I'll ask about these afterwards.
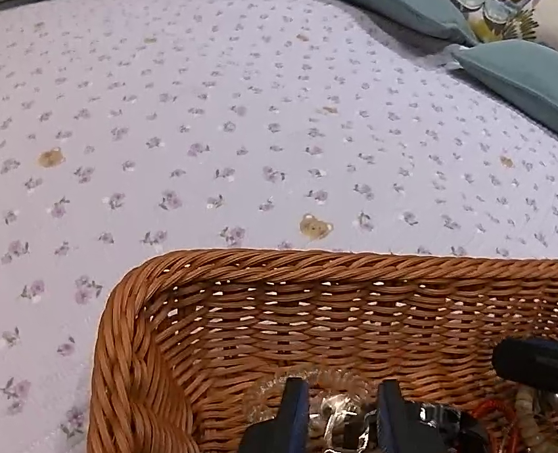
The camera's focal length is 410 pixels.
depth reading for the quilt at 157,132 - 32.2 cm
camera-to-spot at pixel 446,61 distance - 64.1 cm
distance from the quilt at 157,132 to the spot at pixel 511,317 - 29.3 cm
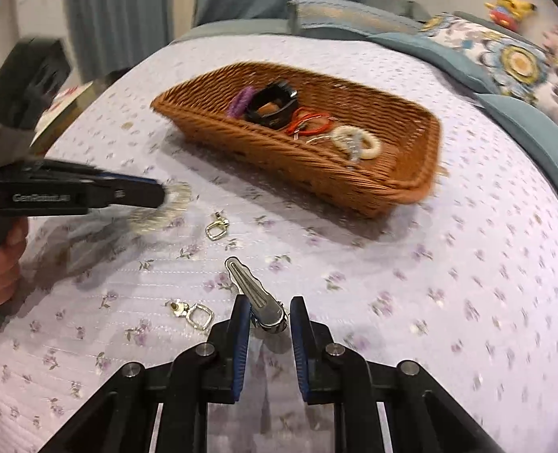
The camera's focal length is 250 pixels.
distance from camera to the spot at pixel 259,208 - 20.3 cm
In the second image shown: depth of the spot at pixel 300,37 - 90.7 cm
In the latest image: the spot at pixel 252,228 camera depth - 18.9 cm
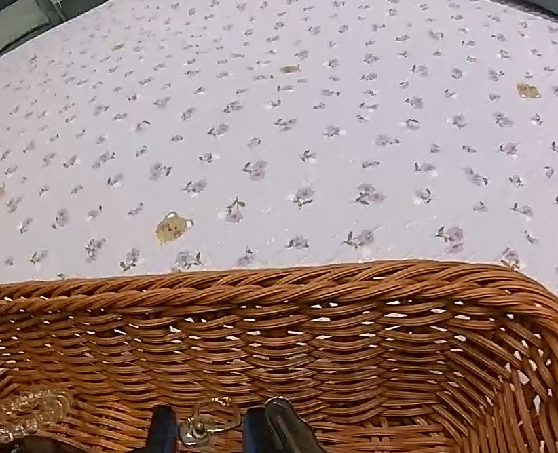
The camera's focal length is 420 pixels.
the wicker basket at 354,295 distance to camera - 12.5 cm
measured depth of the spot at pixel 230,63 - 38.8 cm
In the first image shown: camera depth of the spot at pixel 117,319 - 12.8 cm
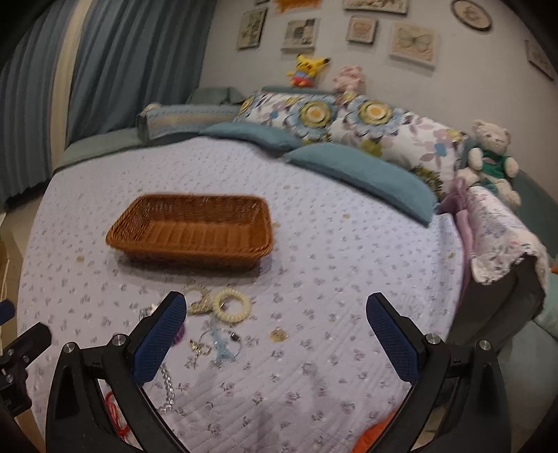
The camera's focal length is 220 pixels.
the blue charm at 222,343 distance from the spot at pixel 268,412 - 10.4 cm
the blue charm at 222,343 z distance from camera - 23.3 cm
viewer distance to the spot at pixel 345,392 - 18.7 cm
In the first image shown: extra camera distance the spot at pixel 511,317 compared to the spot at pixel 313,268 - 3.2 cm
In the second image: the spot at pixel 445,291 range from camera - 15.3 cm
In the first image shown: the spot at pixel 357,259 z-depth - 17.1 cm
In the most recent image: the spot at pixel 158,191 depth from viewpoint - 55.9 cm
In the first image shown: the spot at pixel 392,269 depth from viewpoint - 17.1 cm
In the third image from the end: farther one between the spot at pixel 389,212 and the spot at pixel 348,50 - The spot at pixel 348,50
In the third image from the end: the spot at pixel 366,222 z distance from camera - 19.5 cm
